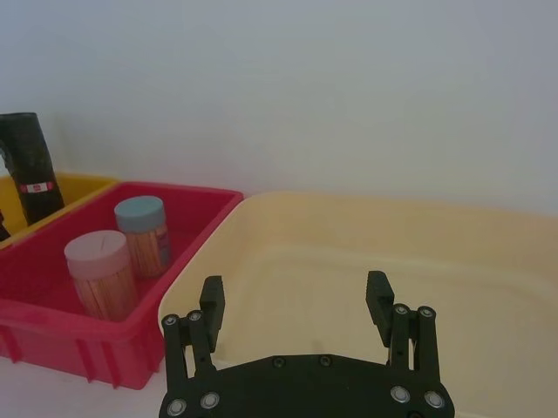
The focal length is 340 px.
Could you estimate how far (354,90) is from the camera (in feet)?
1.15

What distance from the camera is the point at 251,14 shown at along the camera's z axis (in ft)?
1.14

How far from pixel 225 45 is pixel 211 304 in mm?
308

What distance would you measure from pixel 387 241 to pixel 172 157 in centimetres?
29.2

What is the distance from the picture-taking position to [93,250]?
292 mm

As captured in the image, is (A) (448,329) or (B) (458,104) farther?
(B) (458,104)

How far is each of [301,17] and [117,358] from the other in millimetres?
340

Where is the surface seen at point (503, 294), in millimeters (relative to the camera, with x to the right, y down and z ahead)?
(214, 83, 326)

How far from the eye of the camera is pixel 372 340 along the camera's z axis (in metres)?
0.29

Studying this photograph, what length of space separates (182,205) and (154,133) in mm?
100

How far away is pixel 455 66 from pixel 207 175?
1.001 feet

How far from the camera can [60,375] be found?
0.27 meters

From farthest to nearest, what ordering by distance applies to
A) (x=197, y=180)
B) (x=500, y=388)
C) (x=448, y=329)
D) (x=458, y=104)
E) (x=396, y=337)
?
(x=197, y=180)
(x=458, y=104)
(x=448, y=329)
(x=500, y=388)
(x=396, y=337)

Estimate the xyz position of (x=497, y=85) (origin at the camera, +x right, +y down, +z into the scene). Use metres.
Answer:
(0.201, -0.115, 0.315)

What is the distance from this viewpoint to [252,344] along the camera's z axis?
297mm

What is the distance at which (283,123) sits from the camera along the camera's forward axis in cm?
38.9

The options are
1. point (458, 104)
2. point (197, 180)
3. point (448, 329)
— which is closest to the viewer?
point (448, 329)

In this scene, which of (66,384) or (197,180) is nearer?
(66,384)

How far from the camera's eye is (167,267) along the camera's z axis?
382 mm

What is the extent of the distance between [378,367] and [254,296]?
9.84 inches

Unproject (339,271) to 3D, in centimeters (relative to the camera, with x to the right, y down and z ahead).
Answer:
(6.5, 6.9, 38.0)

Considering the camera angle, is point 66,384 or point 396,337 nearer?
point 396,337

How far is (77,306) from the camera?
0.34m
